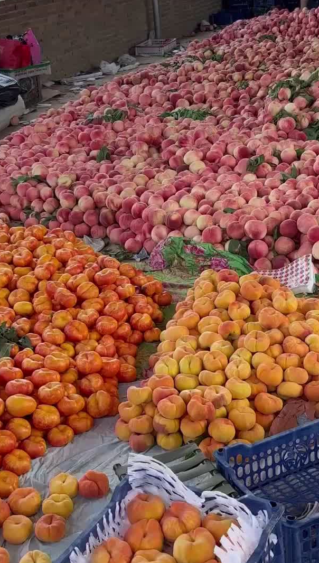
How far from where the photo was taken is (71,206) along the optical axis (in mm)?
4765

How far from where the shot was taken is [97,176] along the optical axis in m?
4.99

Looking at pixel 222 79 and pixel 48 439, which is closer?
pixel 48 439

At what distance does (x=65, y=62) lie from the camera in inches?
417

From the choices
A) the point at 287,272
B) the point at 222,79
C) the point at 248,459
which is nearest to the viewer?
the point at 248,459

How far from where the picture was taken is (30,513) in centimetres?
245

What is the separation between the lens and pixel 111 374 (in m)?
3.06

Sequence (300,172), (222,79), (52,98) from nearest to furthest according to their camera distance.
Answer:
(300,172) < (222,79) < (52,98)

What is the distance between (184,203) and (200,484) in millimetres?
2288

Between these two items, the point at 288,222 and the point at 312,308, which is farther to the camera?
the point at 288,222

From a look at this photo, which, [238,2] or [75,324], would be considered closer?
[75,324]

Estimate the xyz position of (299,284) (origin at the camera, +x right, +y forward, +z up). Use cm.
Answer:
(64, 359, -2)

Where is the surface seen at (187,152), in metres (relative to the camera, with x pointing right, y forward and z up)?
(0.18, 5.07, 0.84)

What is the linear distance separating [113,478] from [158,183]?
7.92 feet

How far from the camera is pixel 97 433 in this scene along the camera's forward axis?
2935 millimetres

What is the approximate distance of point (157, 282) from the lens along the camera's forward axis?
3.65m

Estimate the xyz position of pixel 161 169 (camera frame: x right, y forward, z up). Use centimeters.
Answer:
(2, 508, 73)

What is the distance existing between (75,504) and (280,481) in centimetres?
66

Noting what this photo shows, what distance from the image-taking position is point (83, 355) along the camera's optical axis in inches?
118

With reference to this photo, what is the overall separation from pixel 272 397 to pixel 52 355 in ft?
2.76

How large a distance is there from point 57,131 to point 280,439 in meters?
4.25

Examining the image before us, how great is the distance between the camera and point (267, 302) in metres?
3.03

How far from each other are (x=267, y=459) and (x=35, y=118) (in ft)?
21.4
